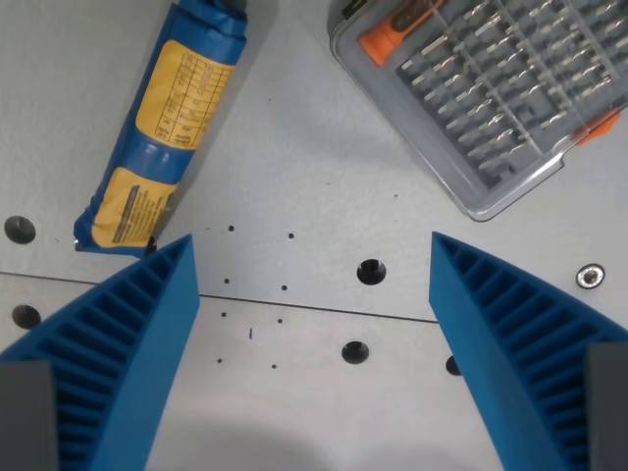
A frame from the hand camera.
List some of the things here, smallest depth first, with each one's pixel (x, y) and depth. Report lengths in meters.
- blue battery pack: [199, 44], 0.281 m
- orange screwdriver handle: [380, 42], 0.293 m
- screwdriver bit set case: [494, 95], 0.307 m
- metal washer: [590, 276], 0.374 m

